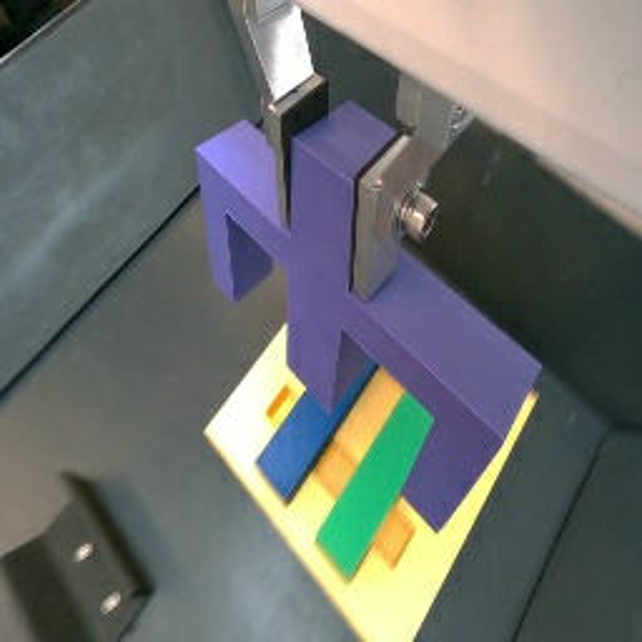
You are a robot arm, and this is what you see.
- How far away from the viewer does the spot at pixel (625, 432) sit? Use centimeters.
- 39.6 centimeters
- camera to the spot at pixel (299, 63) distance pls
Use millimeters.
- 126 millimeters
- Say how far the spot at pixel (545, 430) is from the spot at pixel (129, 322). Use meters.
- 0.495 meters
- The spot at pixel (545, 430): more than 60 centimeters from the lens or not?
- no
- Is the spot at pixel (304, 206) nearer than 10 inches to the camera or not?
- yes
